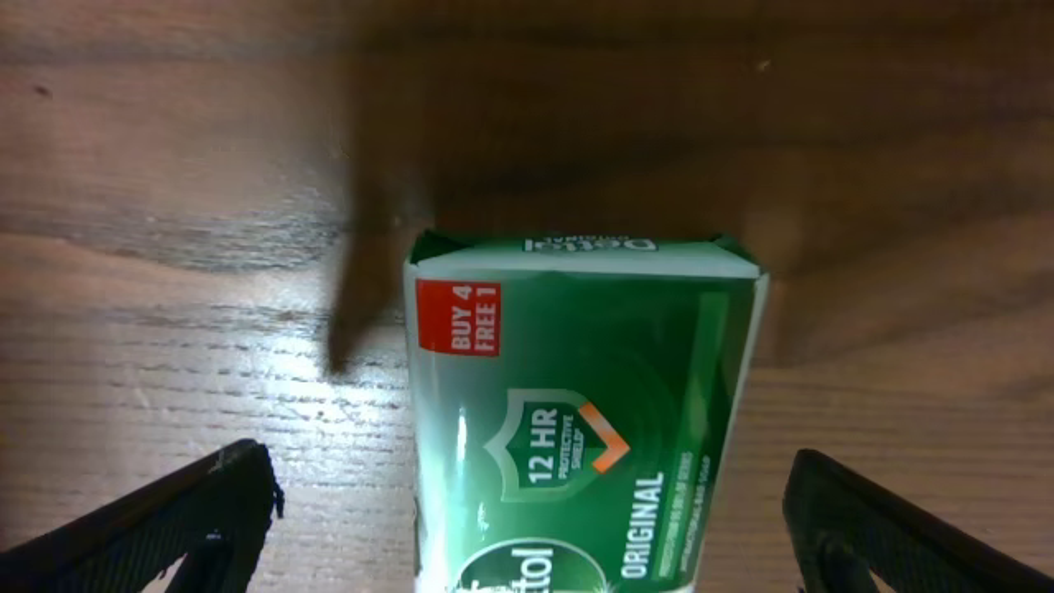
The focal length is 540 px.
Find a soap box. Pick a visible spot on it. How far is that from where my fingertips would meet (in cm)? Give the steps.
Where the fingertips would meet: at (521, 490), depth ≈ 9.5 cm
Soap box: at (580, 335), depth ≈ 8.0 cm
Forward = object depth − fingertip depth = 8.0 − 9.5 = -1.5 cm
Right of the fingertips ≈ 0.9 cm
Down from the fingertips ≈ -2.9 cm
Distance = √(forward² + right² + down²) = √((-1.5)² + 0.9² + (-2.9)²) = 3.4 cm
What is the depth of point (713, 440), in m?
0.088
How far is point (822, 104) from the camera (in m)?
0.094
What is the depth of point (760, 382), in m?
0.115
